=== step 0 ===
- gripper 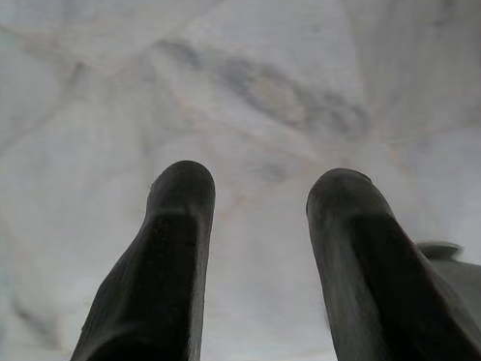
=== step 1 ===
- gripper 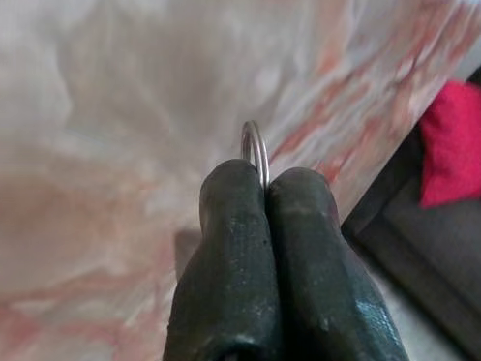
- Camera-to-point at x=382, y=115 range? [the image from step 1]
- 46.3 centimetres
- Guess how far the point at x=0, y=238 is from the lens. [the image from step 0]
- 79.7 centimetres
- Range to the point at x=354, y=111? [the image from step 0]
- 65.6 centimetres
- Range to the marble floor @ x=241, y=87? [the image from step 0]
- 68.0 centimetres
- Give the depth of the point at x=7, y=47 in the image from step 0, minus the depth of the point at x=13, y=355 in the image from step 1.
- 53.6 centimetres
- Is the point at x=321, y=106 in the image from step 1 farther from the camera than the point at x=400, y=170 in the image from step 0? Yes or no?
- no
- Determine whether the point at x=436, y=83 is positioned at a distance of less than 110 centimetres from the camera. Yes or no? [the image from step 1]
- yes
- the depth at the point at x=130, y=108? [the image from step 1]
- 19.4 centimetres
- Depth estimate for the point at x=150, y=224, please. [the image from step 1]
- 27.8 centimetres
